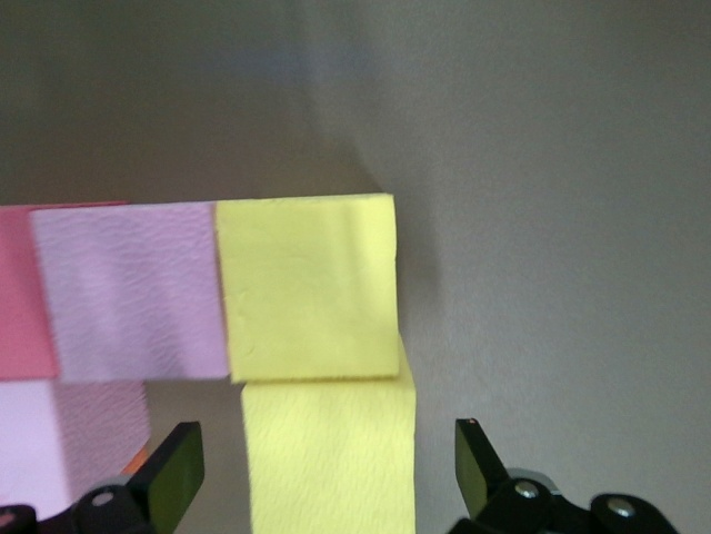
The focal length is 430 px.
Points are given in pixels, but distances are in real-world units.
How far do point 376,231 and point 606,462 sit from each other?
18.6 centimetres

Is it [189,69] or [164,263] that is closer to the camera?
[164,263]

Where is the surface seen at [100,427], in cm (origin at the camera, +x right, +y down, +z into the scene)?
(-10.7, 6.6, 17.8)

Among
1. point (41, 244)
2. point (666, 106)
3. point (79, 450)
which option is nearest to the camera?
point (41, 244)

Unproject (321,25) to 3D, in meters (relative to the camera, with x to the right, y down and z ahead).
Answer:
(-0.016, -0.106, 0.186)

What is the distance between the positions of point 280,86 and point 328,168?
1.64 inches

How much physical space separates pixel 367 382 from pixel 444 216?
0.091m

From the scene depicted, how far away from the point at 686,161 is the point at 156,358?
0.774ft

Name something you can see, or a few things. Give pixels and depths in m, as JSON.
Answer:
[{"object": "pale pink block", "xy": [128, 293], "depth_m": 0.140}]

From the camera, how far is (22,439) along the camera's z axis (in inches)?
6.00

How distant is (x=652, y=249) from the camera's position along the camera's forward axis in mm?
201

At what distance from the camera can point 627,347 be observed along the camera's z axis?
0.209 metres

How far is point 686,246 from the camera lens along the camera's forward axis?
20.0cm

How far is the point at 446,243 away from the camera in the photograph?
0.662ft

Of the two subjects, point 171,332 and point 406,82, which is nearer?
point 171,332

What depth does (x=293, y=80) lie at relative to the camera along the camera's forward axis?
190 mm

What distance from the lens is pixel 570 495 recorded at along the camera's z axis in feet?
0.734

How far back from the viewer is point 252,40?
7.38 inches
